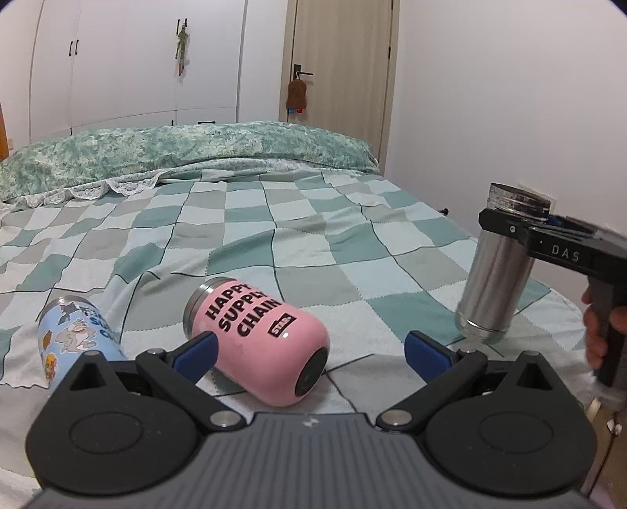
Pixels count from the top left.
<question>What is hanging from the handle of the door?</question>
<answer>A small brown fuzzy item is hanging from the door handle.</answer>
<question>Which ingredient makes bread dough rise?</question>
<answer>Yeast</answer>
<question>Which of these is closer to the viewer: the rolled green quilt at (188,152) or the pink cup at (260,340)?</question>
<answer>the pink cup</answer>
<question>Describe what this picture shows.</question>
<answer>A gripper is in front of a bed with a checked cover and several cups on it, while a hand holds another black gripper on the right, with white cupboards and a door behind.</answer>
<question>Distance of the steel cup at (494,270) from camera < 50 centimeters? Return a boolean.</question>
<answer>true</answer>
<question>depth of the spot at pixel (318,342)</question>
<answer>21.5 centimeters</answer>
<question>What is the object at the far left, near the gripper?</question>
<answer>A light blue cup with cartoon pictures</answer>
